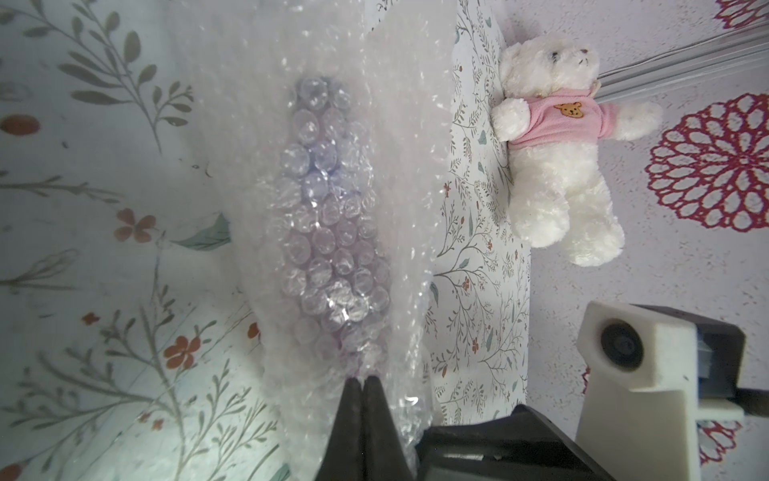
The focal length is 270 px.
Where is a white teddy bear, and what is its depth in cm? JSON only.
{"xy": [551, 122], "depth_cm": 36.9}
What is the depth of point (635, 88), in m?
0.511
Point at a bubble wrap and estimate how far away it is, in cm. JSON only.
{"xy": [324, 99], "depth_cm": 11.4}
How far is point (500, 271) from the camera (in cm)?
38.7
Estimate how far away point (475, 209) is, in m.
0.317
